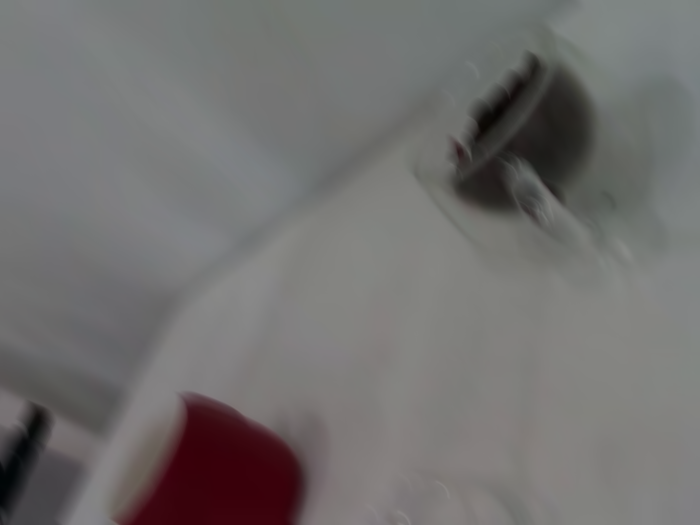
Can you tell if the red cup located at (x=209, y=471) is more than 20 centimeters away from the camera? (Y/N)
Y.
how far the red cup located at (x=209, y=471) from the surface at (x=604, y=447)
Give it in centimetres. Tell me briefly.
Around 19.8 centimeters, point to point.
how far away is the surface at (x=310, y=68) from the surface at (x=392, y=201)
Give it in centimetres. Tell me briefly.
Approximately 15.8 centimeters.
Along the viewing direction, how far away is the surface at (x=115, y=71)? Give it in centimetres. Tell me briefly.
About 65.1 centimeters.
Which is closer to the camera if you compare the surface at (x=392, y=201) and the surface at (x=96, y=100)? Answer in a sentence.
I'd say the surface at (x=392, y=201).
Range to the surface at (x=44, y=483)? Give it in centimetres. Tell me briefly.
Somewhere near 146.0 centimeters.
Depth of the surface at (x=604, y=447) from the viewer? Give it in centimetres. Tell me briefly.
About 23.3 centimeters from the camera.
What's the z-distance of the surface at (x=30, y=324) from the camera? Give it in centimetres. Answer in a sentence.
The depth is 116.1 centimeters.
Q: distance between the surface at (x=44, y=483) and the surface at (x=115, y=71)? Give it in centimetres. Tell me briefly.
Close to 114.1 centimeters.
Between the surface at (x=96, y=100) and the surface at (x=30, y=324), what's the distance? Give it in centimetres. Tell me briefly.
62.4 centimeters or so.
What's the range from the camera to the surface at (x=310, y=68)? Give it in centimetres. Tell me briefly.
Roughly 60.2 centimeters from the viewpoint.
